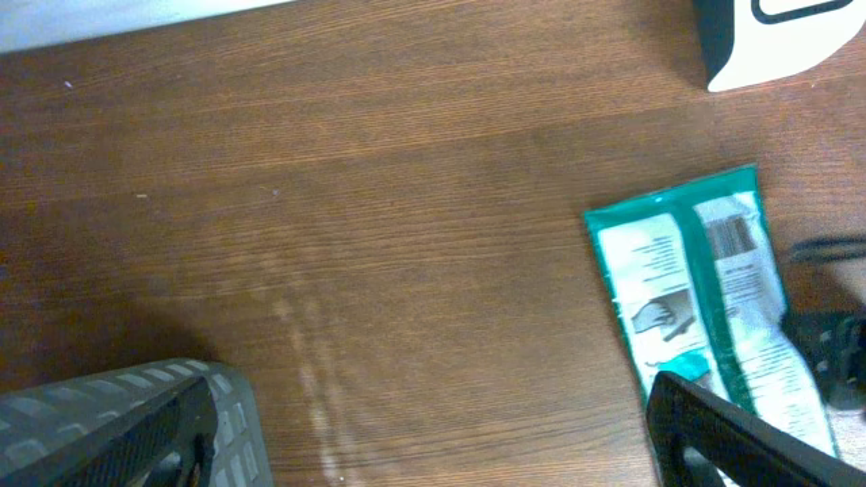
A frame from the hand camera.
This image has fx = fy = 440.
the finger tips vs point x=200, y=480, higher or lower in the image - higher
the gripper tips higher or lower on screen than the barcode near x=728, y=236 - lower
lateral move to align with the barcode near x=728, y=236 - right 23.4 centimetres
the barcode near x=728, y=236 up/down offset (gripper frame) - down 7.5 centimetres
